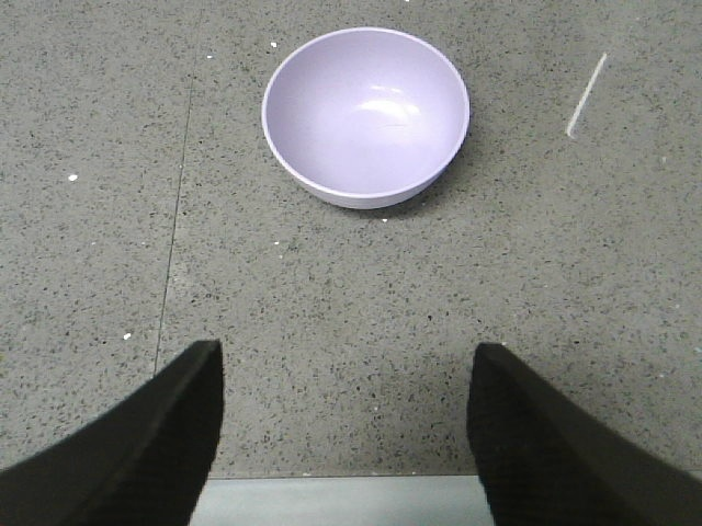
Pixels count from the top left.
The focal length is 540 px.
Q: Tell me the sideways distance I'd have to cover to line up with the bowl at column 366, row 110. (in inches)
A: Approximately 0.6 in right.
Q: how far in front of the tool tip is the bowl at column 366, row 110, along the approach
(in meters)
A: Looks like 0.306 m.
